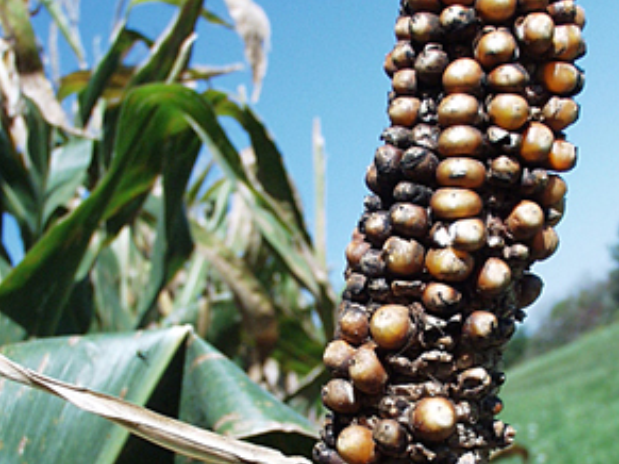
Need to know how much deeper the green leaf at (109,199) is than the spot at (464,235). Use inches. -> around 11.6 inches
How far does the camera sit from the spot at (547,122), in inches? -> around 17.1 inches
Report the depth value at the spot at (122,373). Use inches. -> around 23.6 inches
camera to the spot at (469,205) distance pls
Use inches. -> around 16.6 inches
